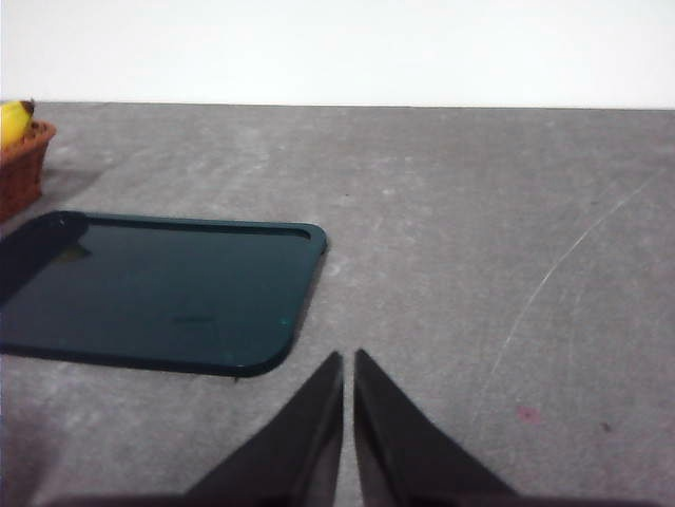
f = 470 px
Input: Please tell me whether the spot at pixel x=496, y=455 or the spot at pixel x=434, y=198 is farther from the camera.
Output: the spot at pixel x=434, y=198
Input: Tell me the distance from the viewpoint to the spot at pixel x=461, y=453. (in centimetres)
Output: 7.6 centimeters
Input: Could you estimate how far the dark tray @ x=159, y=297 is from the camera in centimetres?
Output: 33.4 centimeters
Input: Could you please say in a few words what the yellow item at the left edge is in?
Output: A brown basket
Input: Estimate how far from the lens the spot at pixel x=586, y=158 is. (in centimetres)
Output: 51.5 centimeters
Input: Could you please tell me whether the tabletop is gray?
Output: Yes, the tabletop is gray.
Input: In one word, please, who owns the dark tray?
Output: Unknown
